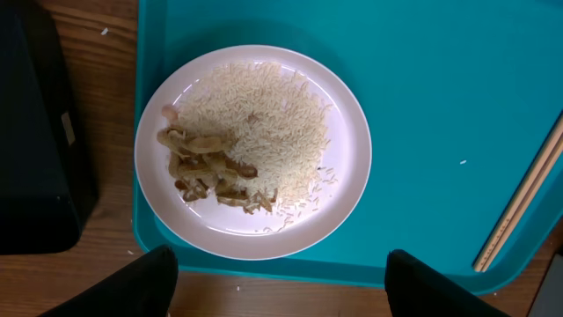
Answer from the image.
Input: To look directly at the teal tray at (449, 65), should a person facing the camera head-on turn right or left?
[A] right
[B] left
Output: [B] left
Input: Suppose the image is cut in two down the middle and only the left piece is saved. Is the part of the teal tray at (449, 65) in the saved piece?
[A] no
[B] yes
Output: [A] no
